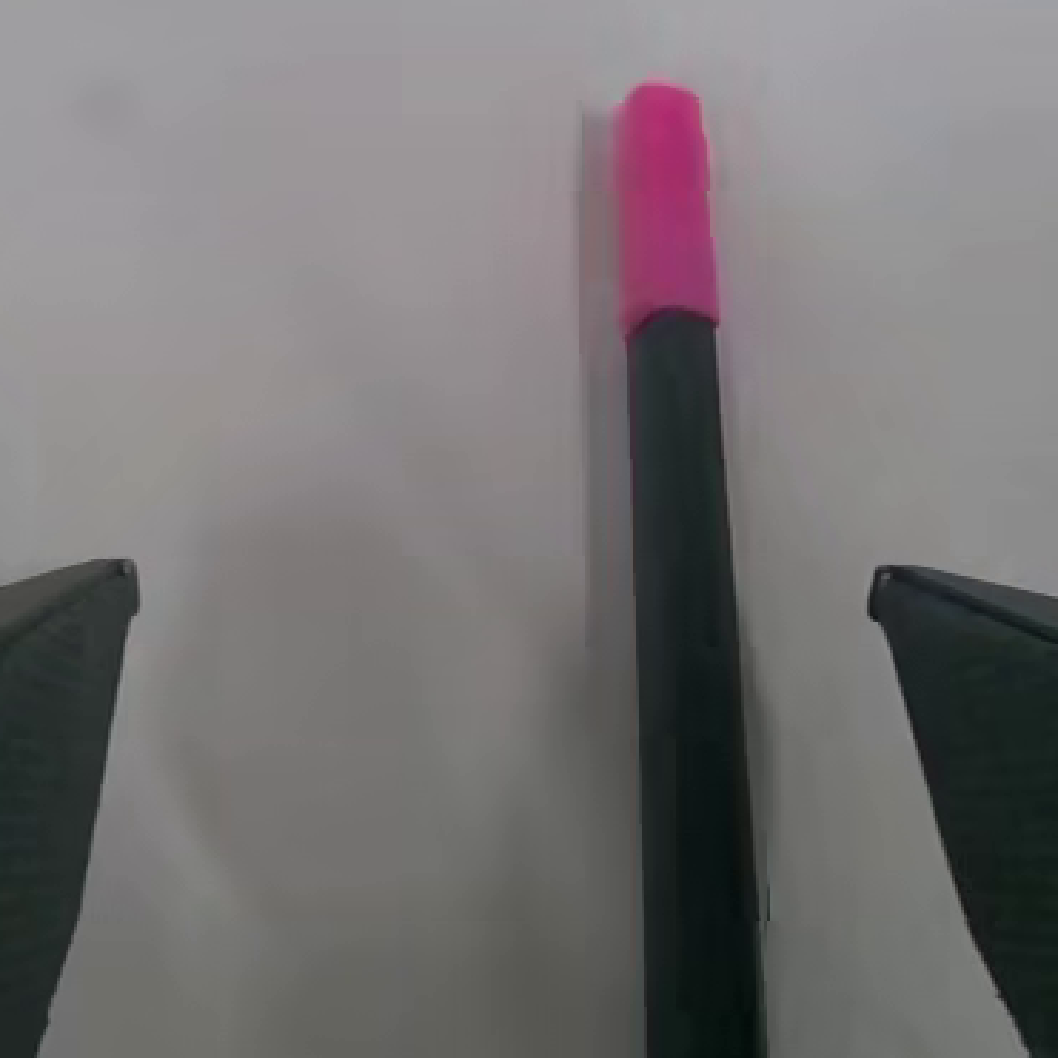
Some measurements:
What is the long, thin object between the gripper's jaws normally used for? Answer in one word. Writing
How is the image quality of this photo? It is rather soft and dim, with visible compression blur.
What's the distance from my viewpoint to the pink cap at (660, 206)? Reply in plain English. The camera is 13.4 centimetres from the pink cap at (660, 206).
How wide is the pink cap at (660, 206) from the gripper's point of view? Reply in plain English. My estimate is 1.1 centimetres.
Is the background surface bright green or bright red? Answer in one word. Grey
